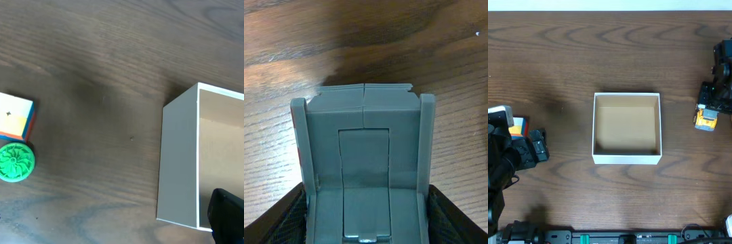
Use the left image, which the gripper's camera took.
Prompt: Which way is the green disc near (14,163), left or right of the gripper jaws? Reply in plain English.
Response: Going by the photo, left.

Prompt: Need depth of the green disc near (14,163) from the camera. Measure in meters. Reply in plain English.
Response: It's roughly 0.287m from the lens.

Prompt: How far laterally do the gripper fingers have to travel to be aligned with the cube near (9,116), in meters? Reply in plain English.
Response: It's 0.116m left.

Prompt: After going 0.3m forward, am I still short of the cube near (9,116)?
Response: No

